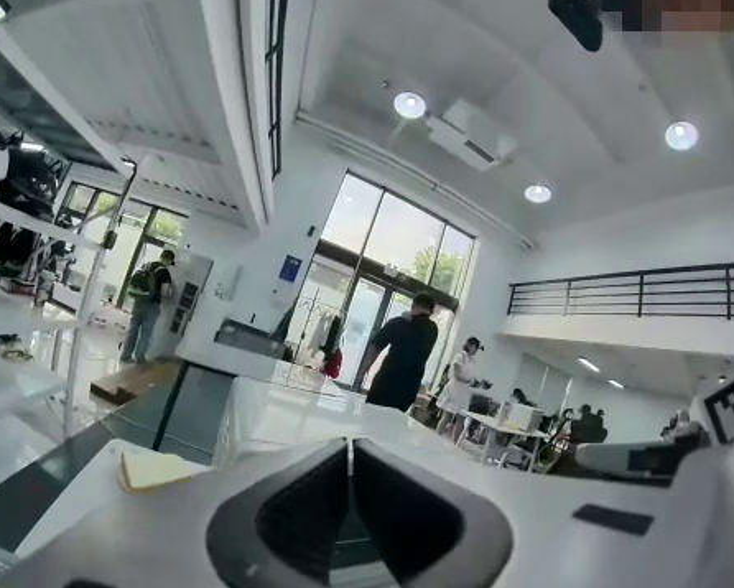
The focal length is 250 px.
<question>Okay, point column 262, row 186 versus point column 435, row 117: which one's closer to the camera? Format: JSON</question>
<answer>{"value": "point column 262, row 186"}</answer>
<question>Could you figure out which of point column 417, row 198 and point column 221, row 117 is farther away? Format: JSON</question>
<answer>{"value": "point column 417, row 198"}</answer>
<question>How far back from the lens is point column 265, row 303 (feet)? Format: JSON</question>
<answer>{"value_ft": 13.6}</answer>
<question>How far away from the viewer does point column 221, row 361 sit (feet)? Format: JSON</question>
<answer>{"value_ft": 4.6}</answer>
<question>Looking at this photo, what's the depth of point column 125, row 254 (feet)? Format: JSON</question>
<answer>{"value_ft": 11.4}</answer>
